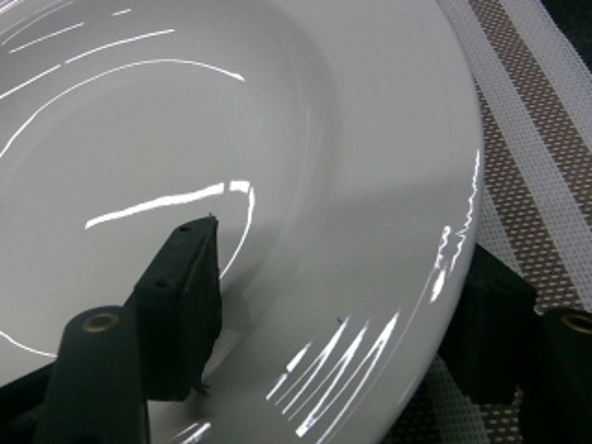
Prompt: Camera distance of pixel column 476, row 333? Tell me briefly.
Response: In this image, the depth of pixel column 476, row 333 is roughly 68 millimetres.

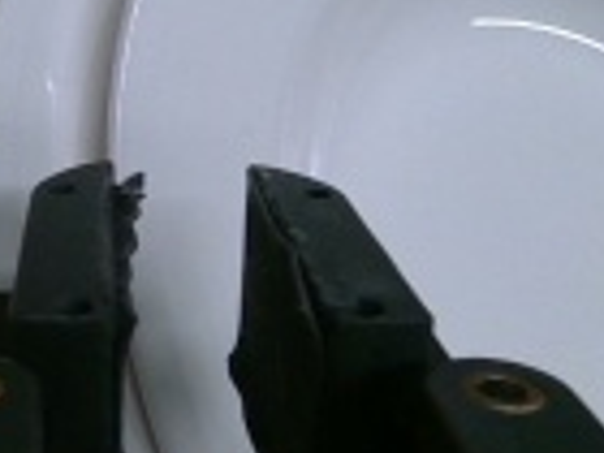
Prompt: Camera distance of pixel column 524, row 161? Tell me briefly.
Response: In this image, the depth of pixel column 524, row 161 is roughly 209 millimetres.

